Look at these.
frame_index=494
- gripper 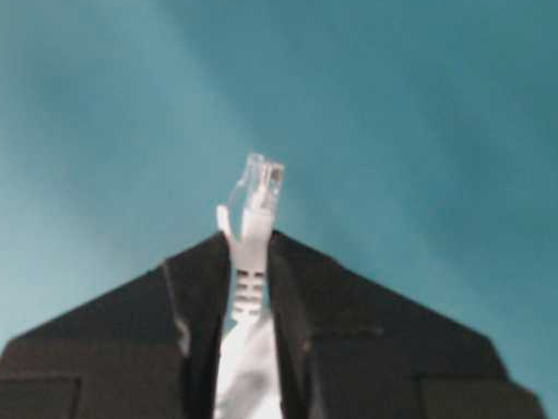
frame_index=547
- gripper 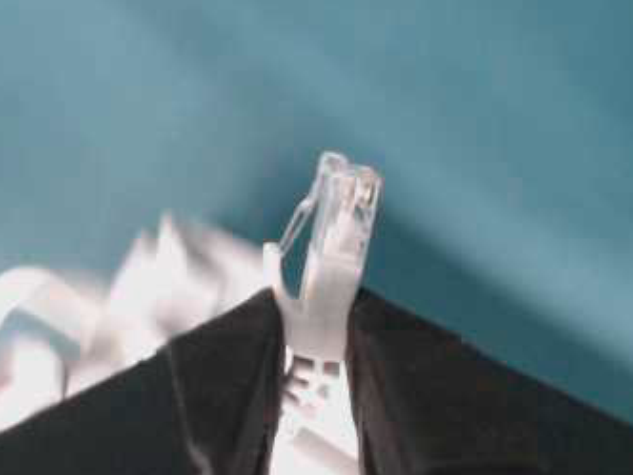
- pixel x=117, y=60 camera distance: 9.7 inches.
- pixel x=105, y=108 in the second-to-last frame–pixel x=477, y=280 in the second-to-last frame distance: 5.4 inches.
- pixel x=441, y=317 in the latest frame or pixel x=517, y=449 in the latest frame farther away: Pixel x=441, y=317 in the latest frame.
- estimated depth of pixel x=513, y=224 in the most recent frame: 9.0 inches.
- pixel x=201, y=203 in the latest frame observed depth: 9.5 inches.
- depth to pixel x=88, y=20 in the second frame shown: 9.7 inches.
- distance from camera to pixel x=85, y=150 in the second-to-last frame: 9.5 inches.
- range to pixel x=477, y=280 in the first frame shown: 9.0 inches.
